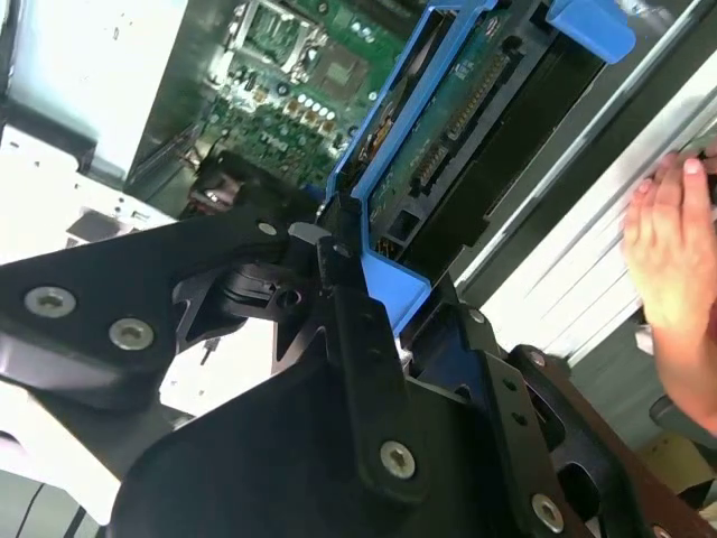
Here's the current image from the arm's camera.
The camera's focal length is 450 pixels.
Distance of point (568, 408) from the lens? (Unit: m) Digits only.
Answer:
0.10
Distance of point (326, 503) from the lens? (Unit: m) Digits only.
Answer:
0.06
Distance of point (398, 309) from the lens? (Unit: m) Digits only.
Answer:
0.13
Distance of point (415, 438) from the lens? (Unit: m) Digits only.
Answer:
0.07
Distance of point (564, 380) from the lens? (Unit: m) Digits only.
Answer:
0.11
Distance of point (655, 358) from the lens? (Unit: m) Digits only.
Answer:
0.57
